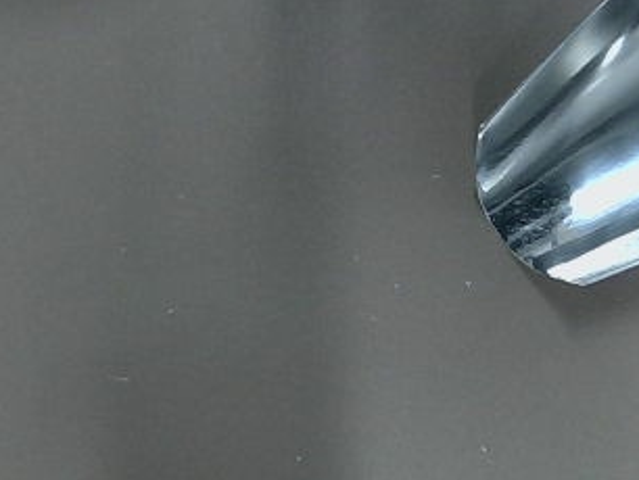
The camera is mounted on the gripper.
The camera is separated from the surface at 358,113 by thirty-eight centimetres.
The camera is separated from the surface at 637,478 by thirty-five centimetres.
The camera is separated from the surface at 174,90 by thirty-eight centimetres.
The camera is separated from the surface at 128,57 by thirty-nine centimetres.
The camera is separated from the surface at 387,97 by thirty-seven centimetres.
The camera is separated from the surface at 72,241 by thirty-eight centimetres.
